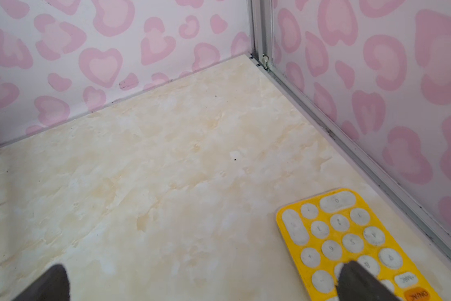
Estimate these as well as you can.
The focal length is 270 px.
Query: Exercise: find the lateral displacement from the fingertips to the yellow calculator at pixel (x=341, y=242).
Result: My estimate is 0.126 m to the right.
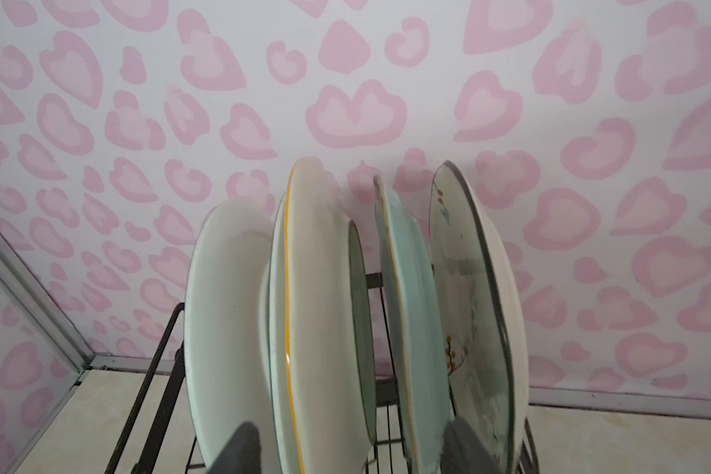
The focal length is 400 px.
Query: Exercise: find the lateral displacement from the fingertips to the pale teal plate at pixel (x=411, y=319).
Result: My estimate is 0.031 m to the right.
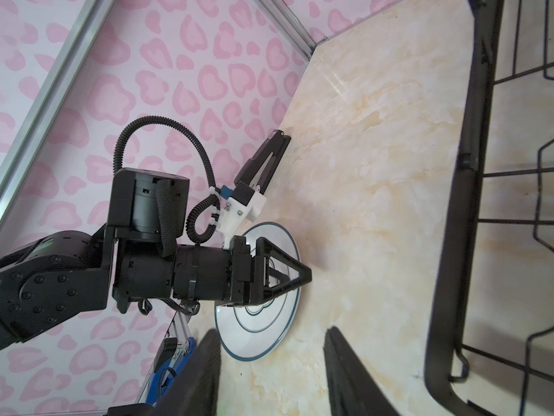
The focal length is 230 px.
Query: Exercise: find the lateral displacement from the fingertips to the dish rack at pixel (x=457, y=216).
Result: My estimate is 0.135 m to the right.
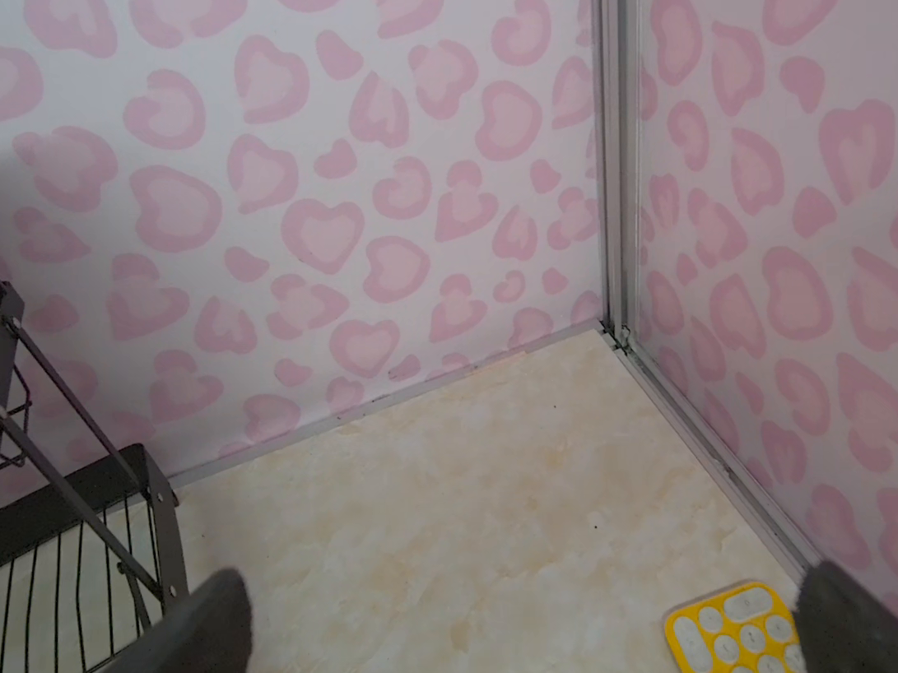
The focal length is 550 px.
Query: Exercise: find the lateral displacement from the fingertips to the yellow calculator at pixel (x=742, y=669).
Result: My estimate is 0.148 m to the right.
